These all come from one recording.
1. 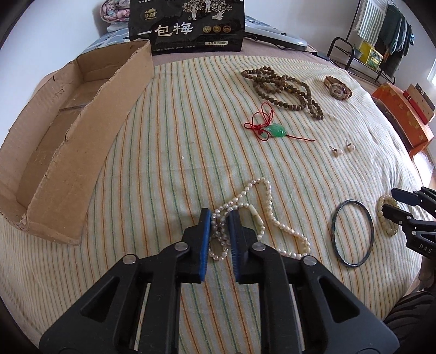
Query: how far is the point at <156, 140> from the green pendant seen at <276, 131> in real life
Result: 0.121m
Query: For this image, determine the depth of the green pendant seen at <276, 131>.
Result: Maybe 0.165m.
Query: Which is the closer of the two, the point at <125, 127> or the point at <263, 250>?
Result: The closer one is the point at <263, 250>.
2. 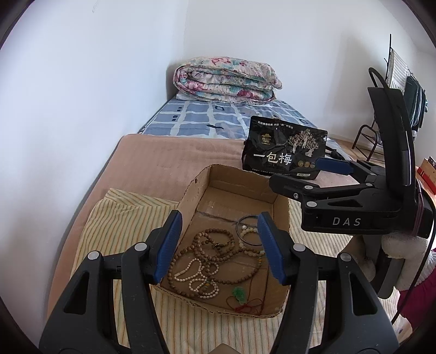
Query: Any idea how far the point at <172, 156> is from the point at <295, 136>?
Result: The distance is about 0.349m.
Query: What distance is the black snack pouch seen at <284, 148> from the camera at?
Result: The camera is 0.424m from the black snack pouch seen at <284, 148>.
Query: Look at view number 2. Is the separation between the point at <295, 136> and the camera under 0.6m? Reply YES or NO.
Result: YES
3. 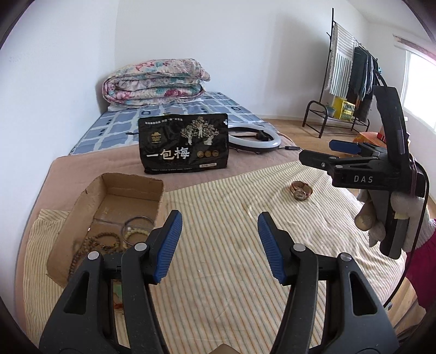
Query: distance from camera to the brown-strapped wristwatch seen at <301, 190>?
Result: It's roughly 0.387m from the lens.
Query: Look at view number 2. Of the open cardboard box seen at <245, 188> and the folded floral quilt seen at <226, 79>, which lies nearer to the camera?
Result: The open cardboard box is closer to the camera.
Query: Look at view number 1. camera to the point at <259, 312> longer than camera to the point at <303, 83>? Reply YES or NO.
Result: NO
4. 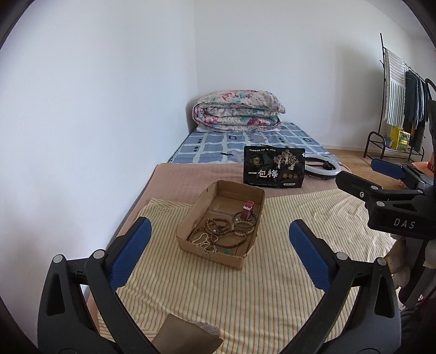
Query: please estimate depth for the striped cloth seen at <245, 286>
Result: 0.296m from the camera.
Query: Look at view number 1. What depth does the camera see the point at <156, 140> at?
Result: Roughly 0.152m from the viewpoint.
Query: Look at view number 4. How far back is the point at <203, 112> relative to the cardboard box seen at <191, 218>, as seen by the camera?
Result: Roughly 0.833m.
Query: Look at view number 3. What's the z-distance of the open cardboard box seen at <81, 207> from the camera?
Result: Maybe 0.249m.
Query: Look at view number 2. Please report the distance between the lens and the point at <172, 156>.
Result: 0.471m or so.
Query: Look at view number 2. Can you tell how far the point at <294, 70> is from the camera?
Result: It's roughly 1.339m from the lens.
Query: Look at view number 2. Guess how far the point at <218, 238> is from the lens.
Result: Roughly 0.276m.
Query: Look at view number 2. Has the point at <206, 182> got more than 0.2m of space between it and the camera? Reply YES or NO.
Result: YES
